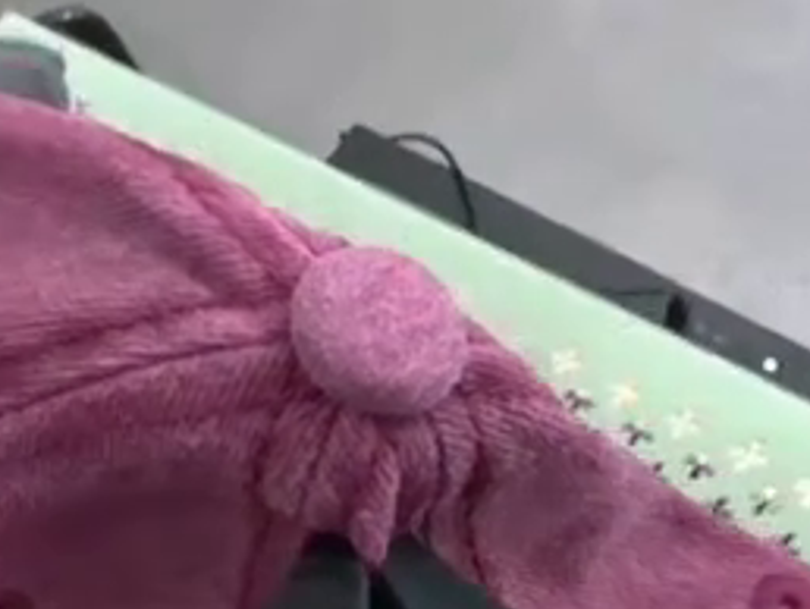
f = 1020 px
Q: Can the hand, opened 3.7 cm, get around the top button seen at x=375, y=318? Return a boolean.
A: true
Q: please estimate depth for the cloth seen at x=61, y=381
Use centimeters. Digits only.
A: 11.3
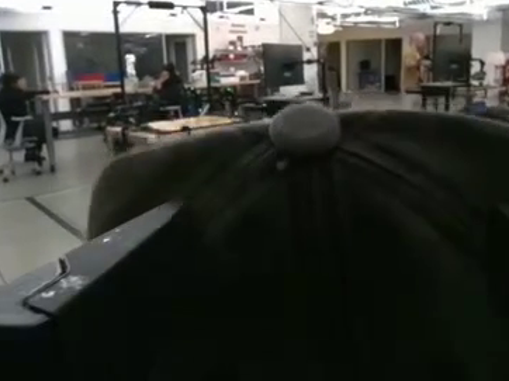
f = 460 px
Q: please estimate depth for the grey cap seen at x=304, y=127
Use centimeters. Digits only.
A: 10.3
